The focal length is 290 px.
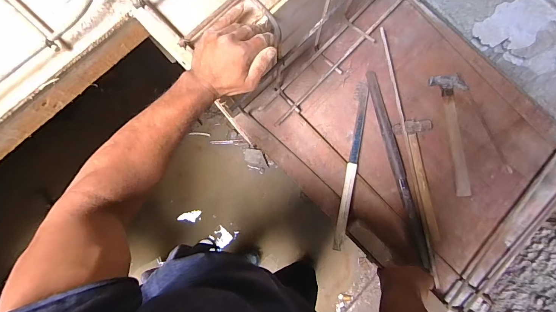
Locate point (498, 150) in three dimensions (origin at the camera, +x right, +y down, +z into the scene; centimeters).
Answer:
(58.4, -1.5, 73.7)

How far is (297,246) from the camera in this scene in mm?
1379

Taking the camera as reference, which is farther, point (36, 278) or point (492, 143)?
point (492, 143)

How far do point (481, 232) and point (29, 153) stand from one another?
179.0 centimetres

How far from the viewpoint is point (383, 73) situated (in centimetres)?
74.3

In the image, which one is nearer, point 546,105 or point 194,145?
point 546,105

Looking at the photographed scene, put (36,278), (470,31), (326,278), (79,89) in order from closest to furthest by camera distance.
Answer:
(36,278), (79,89), (470,31), (326,278)

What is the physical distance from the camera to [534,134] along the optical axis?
72.2 cm

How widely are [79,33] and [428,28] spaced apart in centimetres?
80.2

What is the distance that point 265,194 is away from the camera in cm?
139.5

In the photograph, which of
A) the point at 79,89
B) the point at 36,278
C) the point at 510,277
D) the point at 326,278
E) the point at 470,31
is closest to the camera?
the point at 36,278

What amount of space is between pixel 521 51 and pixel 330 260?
107.5 centimetres

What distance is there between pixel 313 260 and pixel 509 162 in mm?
908

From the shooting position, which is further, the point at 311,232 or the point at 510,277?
the point at 311,232

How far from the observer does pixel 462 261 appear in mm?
703

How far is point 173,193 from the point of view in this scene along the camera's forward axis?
1.42 meters

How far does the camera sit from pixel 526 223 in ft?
2.29

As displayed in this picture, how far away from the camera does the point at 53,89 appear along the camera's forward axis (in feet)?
1.78

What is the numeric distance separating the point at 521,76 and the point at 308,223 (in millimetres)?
976

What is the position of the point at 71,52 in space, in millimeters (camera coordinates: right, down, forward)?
(-342, -174, 519)

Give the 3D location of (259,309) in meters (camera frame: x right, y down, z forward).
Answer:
(-0.017, 0.156, 0.304)

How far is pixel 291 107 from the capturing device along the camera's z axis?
740mm

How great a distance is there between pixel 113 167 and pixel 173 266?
0.21 m
